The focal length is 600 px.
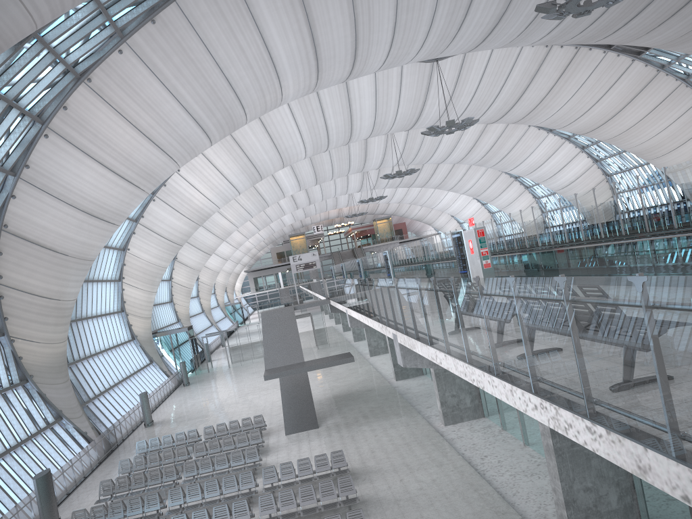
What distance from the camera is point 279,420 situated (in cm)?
2798

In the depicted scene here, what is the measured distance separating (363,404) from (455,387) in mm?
6736

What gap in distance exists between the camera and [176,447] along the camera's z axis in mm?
25009

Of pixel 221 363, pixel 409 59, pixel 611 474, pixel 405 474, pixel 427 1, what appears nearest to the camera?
pixel 611 474

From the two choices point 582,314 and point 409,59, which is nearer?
point 582,314

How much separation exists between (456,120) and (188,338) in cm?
2896

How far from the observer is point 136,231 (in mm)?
42077

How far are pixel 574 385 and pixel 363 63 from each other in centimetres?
2810

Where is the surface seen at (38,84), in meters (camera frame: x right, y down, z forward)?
(-10.62, -6.04, 20.71)

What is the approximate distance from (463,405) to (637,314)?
19.8 metres

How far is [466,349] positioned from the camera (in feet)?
23.5

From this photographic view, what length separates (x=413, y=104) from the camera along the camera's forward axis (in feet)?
149

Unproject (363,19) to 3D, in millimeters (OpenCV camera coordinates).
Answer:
(789, -10557, 26410)

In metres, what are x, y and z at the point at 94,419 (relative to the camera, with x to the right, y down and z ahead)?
(-12.75, 8.10, 30.36)

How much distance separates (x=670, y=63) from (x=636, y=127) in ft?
22.6

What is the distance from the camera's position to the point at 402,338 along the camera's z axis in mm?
11537

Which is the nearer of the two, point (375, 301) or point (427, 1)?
point (375, 301)

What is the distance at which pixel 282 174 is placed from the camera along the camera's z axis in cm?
6126

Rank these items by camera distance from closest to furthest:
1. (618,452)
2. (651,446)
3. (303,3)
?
(651,446) < (618,452) < (303,3)

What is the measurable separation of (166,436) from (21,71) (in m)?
15.2

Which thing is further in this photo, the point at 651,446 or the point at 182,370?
the point at 182,370

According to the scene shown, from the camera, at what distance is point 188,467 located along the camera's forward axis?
2091 centimetres

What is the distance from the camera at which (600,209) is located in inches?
603
